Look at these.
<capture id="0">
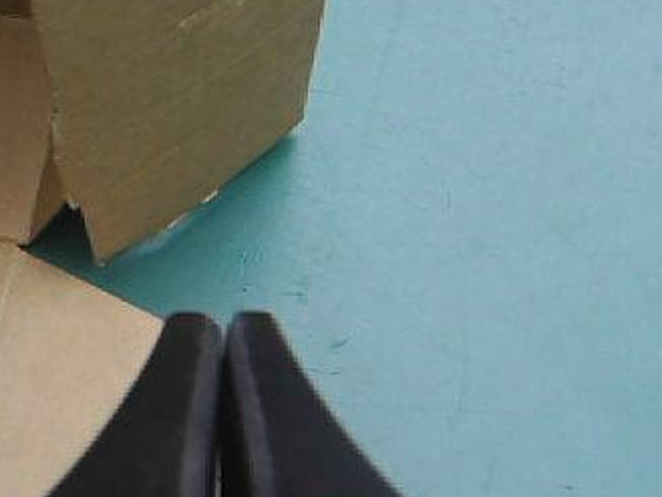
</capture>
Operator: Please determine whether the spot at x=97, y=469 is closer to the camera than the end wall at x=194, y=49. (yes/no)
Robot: yes
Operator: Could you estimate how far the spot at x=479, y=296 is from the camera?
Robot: approximately 385 millimeters
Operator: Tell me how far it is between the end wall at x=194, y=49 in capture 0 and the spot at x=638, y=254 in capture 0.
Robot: approximately 205 millimeters
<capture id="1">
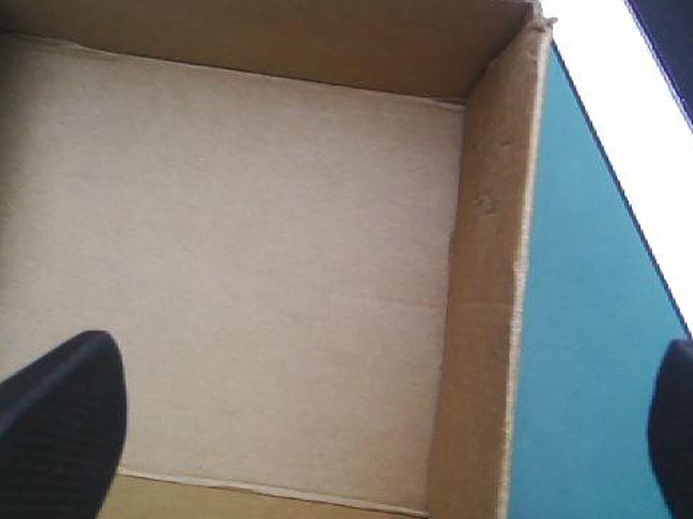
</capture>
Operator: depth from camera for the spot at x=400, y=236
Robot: approximately 339 millimeters
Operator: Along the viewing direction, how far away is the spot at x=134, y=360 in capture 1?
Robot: approximately 335 millimeters
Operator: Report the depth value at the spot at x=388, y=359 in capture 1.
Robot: approximately 333 millimeters
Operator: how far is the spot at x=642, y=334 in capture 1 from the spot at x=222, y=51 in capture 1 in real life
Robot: approximately 238 millimeters
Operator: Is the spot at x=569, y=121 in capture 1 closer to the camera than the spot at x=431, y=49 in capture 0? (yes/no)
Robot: yes
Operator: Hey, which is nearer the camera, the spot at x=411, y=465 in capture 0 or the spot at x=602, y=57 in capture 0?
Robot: the spot at x=411, y=465 in capture 0
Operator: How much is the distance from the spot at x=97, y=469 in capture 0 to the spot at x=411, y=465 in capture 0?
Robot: approximately 283 millimeters
